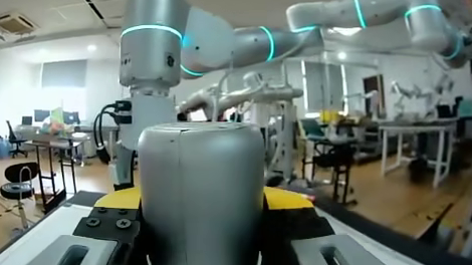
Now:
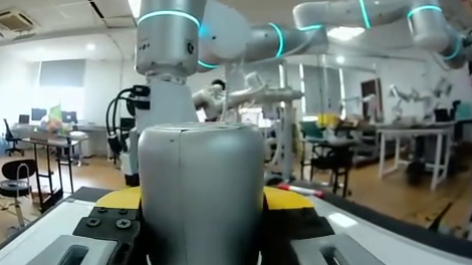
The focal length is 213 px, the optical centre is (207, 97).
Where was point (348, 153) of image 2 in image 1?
[350, 150]
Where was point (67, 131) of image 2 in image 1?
[69, 133]
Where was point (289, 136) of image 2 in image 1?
[290, 134]
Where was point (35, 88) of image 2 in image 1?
[38, 90]
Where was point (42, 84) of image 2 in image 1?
[45, 85]
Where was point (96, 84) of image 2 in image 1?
[98, 84]
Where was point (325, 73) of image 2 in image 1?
[327, 70]
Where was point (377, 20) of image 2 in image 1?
[373, 21]
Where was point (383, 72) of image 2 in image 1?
[385, 68]
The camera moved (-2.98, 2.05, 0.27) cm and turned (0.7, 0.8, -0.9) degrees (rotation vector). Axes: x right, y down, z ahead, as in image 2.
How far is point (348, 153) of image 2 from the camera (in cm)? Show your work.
In image 1: (350, 150)
Lens distortion: too large to triangulate
Depth ~ 197.0 cm
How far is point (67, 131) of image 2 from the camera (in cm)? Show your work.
In image 1: (69, 133)
Lens distortion: too large to triangulate
Depth ~ 179.1 cm
